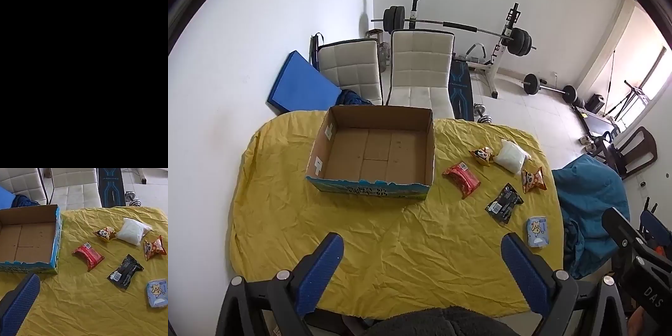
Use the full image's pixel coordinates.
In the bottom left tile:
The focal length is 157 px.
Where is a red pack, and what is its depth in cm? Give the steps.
Location: (88, 256)
Endpoints: (80, 245), (97, 264)
Span in the image = sqrt((97 - 80)^2 + (264 - 245)^2) = 25 px
True span: about 9.6 cm
Depth = focal length * true span / span in the image = 157 * 9.6 / 25 = 60.3 cm
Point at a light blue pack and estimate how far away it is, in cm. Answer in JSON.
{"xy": [157, 293], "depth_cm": 47.6}
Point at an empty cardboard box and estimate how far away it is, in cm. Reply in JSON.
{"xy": [22, 239], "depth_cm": 62.1}
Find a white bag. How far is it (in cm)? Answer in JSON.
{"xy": [132, 231], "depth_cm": 60.8}
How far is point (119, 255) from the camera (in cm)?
59.2
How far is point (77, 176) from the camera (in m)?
1.277
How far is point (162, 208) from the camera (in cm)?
176.2
